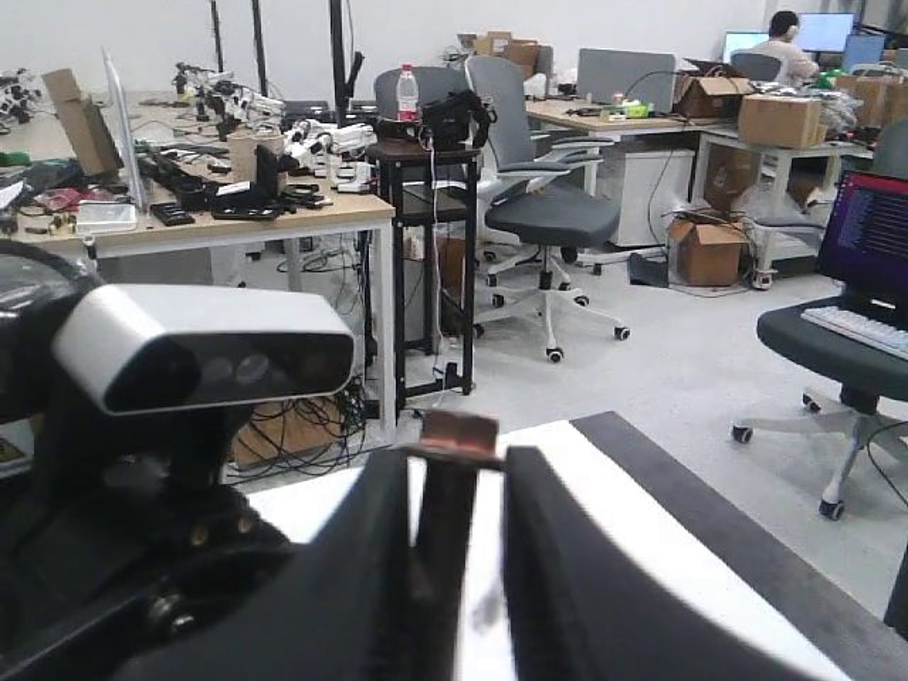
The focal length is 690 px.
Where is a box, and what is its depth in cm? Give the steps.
Pixel: (773, 121)
Opposite edges: (780, 147), (784, 96)
Size in the image = sqrt((784 - 780)^2 + (147 - 96)^2) = 51 px
Physical size ≈ 20.9 cm
Depth = focal length * physical size / size in the image = 690 * 20.9 / 51 = 282.8 cm
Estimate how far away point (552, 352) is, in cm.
254.4
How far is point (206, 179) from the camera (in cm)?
189.2
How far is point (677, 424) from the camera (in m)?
2.154
